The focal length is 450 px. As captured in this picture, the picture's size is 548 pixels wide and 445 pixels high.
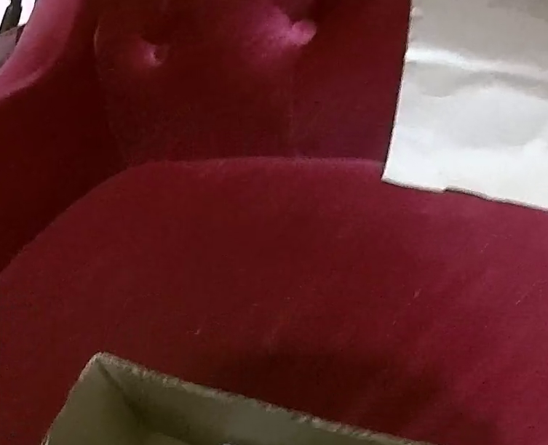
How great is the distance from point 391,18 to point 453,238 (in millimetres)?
217

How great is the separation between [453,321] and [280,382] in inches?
4.38

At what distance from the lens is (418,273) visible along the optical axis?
0.289m

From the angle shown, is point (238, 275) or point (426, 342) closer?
point (426, 342)

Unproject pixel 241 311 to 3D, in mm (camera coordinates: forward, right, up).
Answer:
(298, -22, -59)

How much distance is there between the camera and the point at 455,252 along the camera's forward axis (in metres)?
0.297

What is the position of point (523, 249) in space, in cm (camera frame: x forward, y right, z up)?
(28.5, 17.7, -1.3)

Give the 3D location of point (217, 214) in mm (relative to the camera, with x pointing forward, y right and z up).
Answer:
(405, -51, 8)

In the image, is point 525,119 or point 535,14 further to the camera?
point 525,119

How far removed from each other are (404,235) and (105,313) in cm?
23.9

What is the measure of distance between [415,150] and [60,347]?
13.27 inches

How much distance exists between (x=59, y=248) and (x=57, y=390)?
0.196 meters

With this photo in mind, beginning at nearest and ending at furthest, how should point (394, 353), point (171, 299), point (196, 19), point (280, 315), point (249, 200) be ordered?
point (394, 353) < point (280, 315) < point (171, 299) < point (249, 200) < point (196, 19)

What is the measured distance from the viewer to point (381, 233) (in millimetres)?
331

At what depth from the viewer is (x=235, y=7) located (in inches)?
17.60

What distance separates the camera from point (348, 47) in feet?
1.349

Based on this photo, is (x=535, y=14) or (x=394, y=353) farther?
(x=535, y=14)

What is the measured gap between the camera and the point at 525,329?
0.759 feet

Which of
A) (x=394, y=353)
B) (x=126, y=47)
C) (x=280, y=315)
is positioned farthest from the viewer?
(x=126, y=47)

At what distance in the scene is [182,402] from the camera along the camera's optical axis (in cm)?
18.7

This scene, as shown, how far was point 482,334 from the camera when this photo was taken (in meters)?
0.236

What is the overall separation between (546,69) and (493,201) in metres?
0.133

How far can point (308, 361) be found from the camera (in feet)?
0.826
